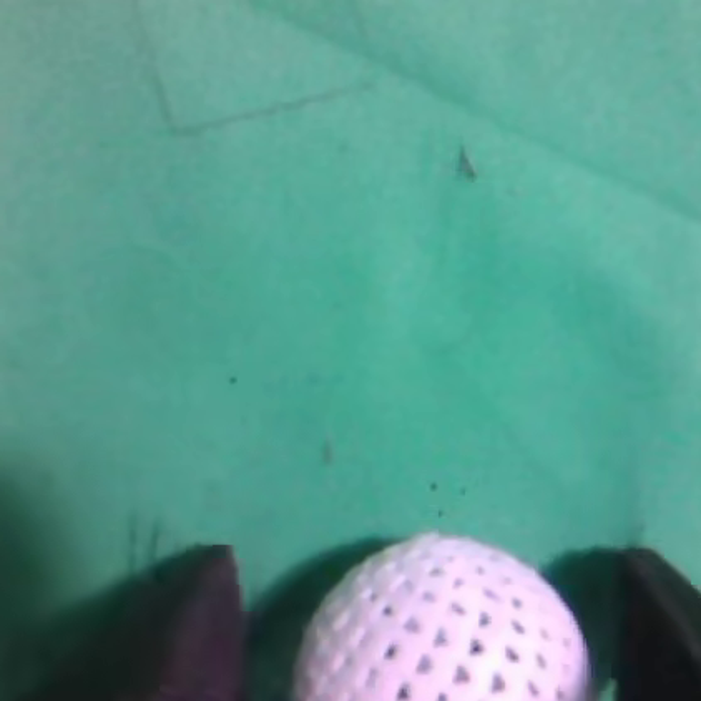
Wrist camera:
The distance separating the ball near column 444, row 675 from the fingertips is 2.5cm.
